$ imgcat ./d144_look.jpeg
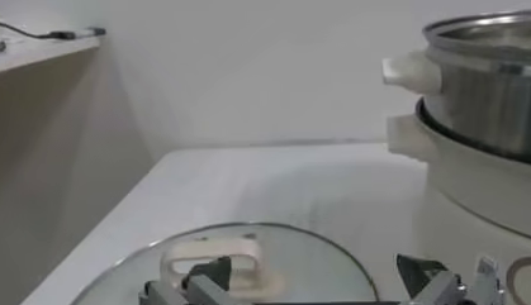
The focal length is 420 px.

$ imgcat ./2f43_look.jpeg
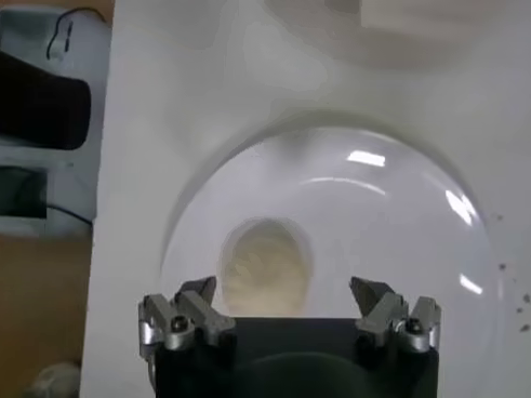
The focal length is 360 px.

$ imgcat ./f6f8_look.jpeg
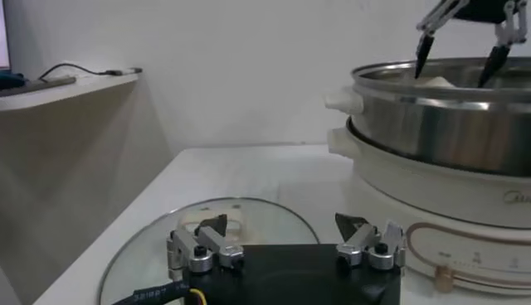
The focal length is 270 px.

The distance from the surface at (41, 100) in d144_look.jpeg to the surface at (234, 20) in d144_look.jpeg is 384mm.
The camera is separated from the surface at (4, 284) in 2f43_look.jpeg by 1025mm.
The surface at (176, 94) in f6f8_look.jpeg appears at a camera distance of 706mm.
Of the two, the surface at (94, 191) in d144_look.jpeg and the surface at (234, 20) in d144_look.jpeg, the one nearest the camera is the surface at (234, 20) in d144_look.jpeg.
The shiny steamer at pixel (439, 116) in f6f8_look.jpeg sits 242mm from the camera.
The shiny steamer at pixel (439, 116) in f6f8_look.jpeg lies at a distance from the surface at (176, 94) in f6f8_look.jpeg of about 619mm.
